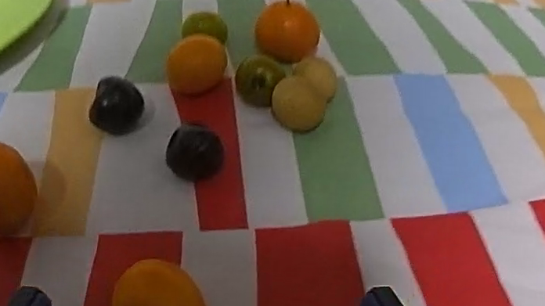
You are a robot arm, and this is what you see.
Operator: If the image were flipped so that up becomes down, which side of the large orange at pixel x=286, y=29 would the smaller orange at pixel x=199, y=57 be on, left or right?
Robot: Left
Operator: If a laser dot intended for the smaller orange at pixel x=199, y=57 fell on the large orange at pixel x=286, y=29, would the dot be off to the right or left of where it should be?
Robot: Right
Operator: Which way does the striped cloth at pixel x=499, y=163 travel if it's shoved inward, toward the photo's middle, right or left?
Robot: Left
